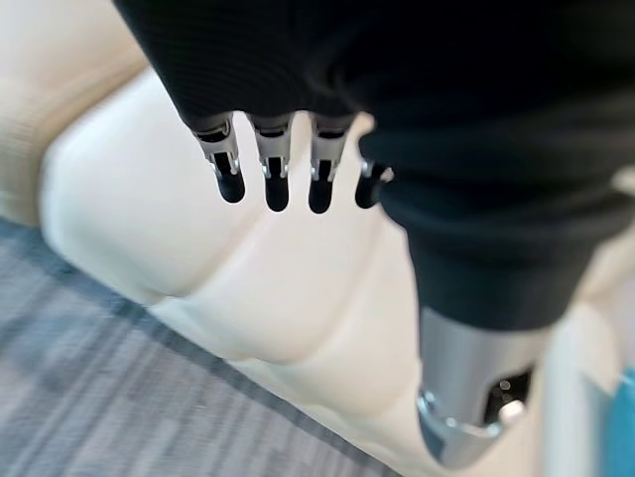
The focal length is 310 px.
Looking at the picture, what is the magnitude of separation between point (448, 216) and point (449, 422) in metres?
0.055

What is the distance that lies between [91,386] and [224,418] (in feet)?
0.845

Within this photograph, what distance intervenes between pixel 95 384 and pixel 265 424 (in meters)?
0.355

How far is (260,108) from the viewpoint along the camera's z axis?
80mm

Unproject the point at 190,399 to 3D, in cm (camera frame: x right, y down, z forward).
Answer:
(-26.4, 28.2, 62.0)

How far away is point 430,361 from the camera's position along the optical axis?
0.072m

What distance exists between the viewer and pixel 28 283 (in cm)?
49.3

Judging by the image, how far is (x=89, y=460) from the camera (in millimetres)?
496

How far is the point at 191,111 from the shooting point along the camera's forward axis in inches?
3.27

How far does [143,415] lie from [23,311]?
0.258 m

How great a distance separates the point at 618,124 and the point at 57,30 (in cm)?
36.0

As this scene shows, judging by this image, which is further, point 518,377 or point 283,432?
point 283,432

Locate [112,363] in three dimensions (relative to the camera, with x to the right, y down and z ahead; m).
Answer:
(-0.369, 0.184, 0.545)

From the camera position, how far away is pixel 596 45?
0.038m

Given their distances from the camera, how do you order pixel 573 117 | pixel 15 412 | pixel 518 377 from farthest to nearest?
pixel 15 412
pixel 518 377
pixel 573 117

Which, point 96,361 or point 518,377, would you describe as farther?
point 96,361

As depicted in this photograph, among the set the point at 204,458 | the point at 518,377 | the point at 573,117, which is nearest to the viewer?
the point at 573,117

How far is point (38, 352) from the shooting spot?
1.584ft

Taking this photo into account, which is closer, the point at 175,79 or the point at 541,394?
the point at 175,79

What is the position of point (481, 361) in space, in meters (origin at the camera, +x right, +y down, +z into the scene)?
(0.031, 0.021, 0.062)

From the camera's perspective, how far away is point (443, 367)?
69 millimetres

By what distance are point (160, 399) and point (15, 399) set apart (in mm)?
206

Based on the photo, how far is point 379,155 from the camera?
0.200ft
